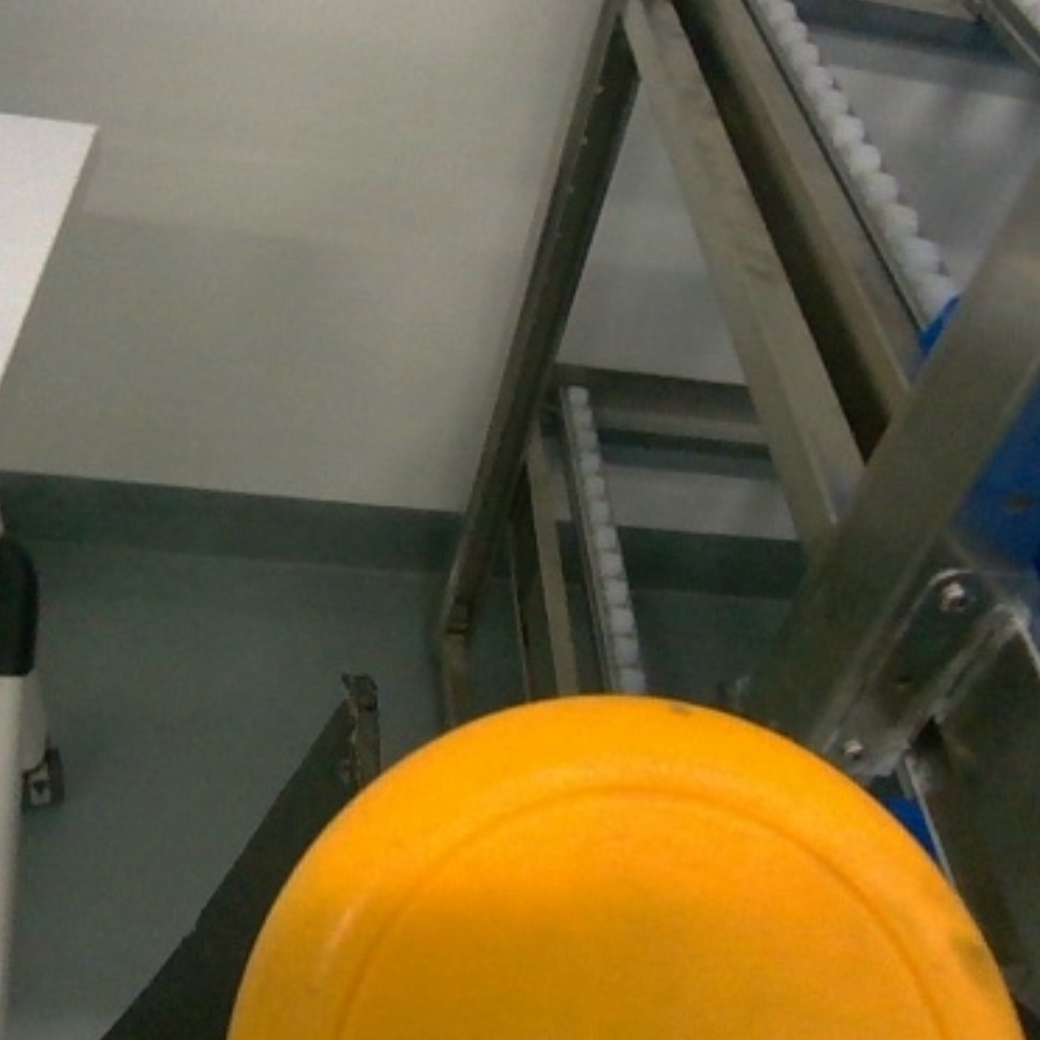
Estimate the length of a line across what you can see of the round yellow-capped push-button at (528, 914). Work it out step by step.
Actual span ≈ 4.1 cm
Opposite edges: (269, 914), (968, 914)
Span in pixels = 968 − 269 = 699 px
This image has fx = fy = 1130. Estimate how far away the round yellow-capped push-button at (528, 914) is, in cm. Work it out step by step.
Distance from the camera = focal length × actual span ÷ span in pixels = 1130 × 4.1 ÷ 699 = 6.6 cm
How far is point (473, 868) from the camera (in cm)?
6.6
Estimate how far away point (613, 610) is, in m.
1.112
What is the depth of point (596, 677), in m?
1.095
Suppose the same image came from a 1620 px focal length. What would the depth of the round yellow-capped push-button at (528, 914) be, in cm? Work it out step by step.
Distance from the camera = focal length × actual span ÷ span in pixels = 1620 × 4.1 ÷ 699 = 9.5 cm
